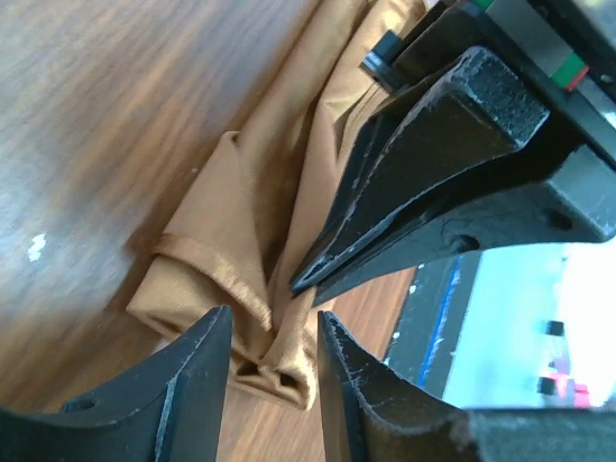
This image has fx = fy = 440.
Prompt: Give the depth of the spot at x=163, y=380 relative to the camera.
Options: 3.9cm | 37.4cm | 17.6cm | 8.3cm
Response: 8.3cm

Prompt: Give the depth of the spot at x=26, y=423 relative to the camera.
Options: 7.2cm | 3.8cm | 2.1cm
Response: 3.8cm

Prompt: Give the depth of the spot at x=480, y=352 relative to the camera.
Options: 47.6cm | 76.7cm | 123.8cm
Response: 47.6cm

Prompt: Give the depth of the spot at x=549, y=255 relative to the camera.
Options: 43.7cm | 79.8cm | 23.9cm
Response: 79.8cm

Prompt: Give the depth of the spot at x=425, y=171 relative to the camera.
Options: 6.4cm | 11.9cm
Response: 11.9cm

Prompt: Give the depth of the spot at x=178, y=94 relative to the camera.
Options: 24.6cm | 8.5cm | 12.1cm | 17.3cm
Response: 17.3cm

Prompt: How distant is the spot at x=425, y=171 from the spot at x=549, y=255?
Options: 79.4cm | 36.3cm
Response: 79.4cm

